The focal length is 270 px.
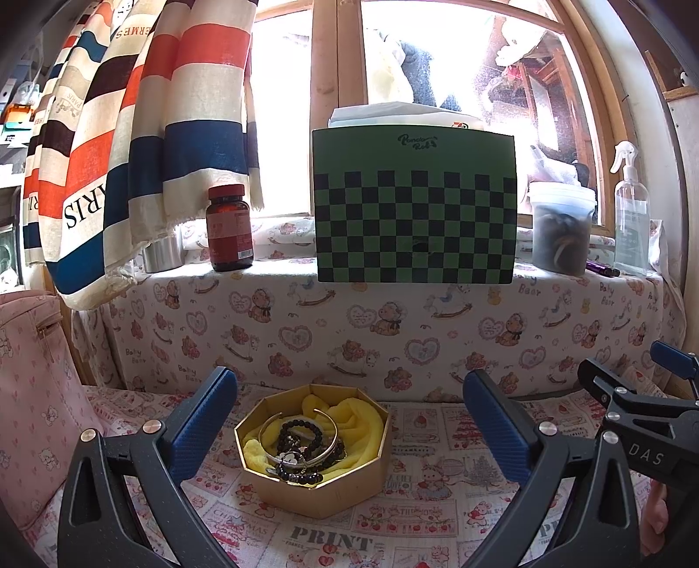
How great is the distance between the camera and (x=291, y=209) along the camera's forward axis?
0.424 m

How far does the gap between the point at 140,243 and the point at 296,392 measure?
23.2 centimetres

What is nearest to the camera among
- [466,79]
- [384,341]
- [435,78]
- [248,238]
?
[384,341]

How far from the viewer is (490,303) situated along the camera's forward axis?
0.782ft

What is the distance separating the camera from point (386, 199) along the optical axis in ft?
0.667

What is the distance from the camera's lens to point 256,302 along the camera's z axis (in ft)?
0.908

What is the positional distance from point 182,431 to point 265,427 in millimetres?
164

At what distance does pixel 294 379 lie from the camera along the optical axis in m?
0.296

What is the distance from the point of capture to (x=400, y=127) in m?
0.182

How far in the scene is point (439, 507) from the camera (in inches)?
5.58

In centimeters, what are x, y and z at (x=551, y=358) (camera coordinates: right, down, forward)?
(24.1, 7.9, 24.1)

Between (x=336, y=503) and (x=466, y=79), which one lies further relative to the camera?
(x=466, y=79)

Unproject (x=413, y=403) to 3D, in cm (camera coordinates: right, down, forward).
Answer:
(7.4, 12.6, 27.8)

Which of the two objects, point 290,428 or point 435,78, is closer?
point 290,428

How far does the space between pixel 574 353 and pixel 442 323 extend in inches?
7.49

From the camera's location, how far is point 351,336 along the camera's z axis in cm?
27.2

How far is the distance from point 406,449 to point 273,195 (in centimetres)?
41.3

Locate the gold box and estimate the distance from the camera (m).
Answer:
[315,490], 0.130 m
